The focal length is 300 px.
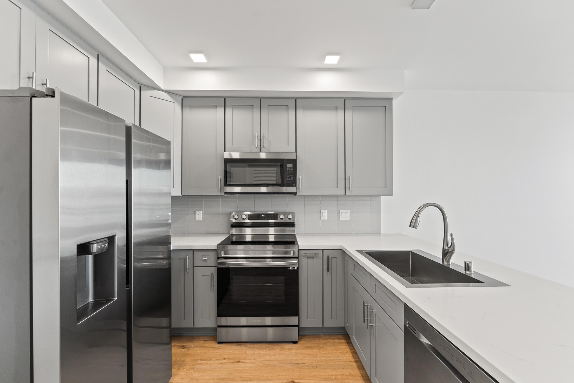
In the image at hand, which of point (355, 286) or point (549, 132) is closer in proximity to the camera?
point (355, 286)

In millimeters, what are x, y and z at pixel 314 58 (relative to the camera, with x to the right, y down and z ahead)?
(238, -1160, 2568)

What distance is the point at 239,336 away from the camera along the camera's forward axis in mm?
2625

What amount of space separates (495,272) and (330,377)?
134 centimetres

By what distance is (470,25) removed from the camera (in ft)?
6.74

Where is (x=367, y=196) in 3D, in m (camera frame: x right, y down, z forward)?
(0.91, 0.06, 3.32)

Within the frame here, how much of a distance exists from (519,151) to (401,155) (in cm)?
135

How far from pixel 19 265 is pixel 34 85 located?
900 millimetres

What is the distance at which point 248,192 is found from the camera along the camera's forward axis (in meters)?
2.89

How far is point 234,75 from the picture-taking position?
9.21ft

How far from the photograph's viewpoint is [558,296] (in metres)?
1.32

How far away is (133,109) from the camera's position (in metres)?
2.54

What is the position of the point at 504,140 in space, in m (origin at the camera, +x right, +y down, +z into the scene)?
(2.48, -0.58, 3.36)

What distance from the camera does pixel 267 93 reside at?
287 centimetres

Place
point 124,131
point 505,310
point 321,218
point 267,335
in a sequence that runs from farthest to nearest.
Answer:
1. point 321,218
2. point 267,335
3. point 124,131
4. point 505,310

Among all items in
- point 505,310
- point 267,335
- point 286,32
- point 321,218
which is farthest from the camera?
point 321,218

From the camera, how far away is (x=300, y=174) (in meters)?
3.00

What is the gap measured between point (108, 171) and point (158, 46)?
1498 mm

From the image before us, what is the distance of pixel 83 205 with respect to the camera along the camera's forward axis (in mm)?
1166

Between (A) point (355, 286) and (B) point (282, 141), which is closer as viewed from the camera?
(A) point (355, 286)

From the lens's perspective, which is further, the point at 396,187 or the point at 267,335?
the point at 396,187

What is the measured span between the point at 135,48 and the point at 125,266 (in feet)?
5.46

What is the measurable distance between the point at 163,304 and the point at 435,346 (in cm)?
163
